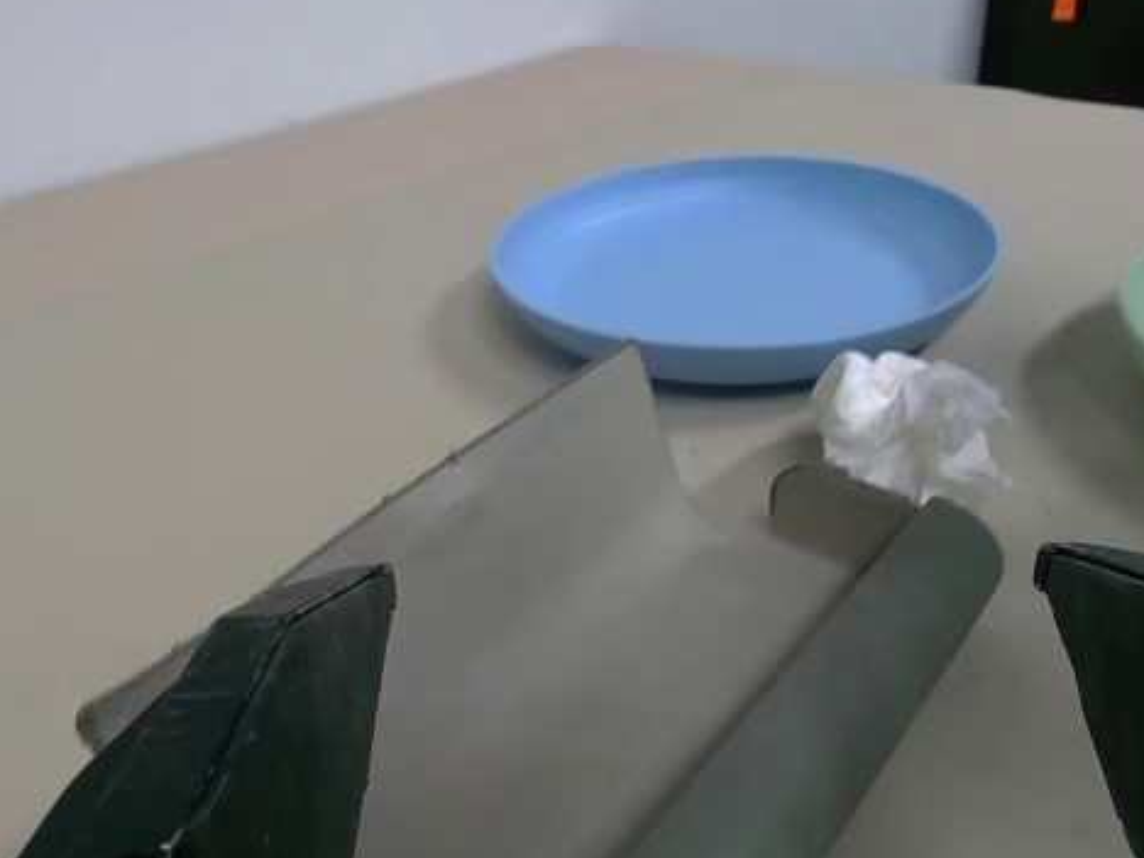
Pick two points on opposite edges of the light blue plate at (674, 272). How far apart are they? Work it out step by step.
Physical size ≈ 17.4 cm
Edge pixels: (497, 280), (996, 260)
Apparent size = sqrt((996 - 497)^2 + (280 - 260)^2) = 499 px
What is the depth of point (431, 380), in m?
0.324
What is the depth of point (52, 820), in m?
0.061
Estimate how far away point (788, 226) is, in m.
0.404
